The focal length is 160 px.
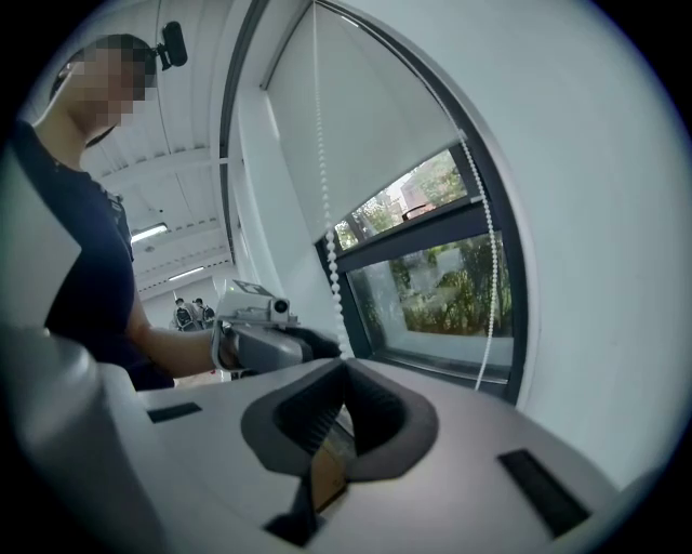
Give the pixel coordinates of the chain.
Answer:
(333, 263)

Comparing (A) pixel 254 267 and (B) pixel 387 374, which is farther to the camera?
(A) pixel 254 267

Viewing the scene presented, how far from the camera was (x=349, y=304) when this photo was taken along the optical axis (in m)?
0.91

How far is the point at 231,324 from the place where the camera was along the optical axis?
0.14 metres

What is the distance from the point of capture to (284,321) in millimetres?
194

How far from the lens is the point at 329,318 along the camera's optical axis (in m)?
0.84

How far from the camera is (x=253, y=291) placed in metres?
0.19

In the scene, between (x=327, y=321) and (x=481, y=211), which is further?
(x=327, y=321)

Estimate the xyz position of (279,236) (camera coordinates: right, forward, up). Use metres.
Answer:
(-0.330, 0.733, 0.207)

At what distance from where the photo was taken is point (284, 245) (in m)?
0.74

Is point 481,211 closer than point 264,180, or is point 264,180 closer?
point 481,211

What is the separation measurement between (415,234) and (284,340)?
1.508 feet

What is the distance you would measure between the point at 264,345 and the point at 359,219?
2.855ft

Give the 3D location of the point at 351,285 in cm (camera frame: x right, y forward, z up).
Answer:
(2.0, 93.8, -3.2)

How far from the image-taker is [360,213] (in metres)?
0.86

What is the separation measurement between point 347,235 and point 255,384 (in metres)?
0.92

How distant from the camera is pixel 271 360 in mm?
108

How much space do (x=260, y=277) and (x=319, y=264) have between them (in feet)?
2.89
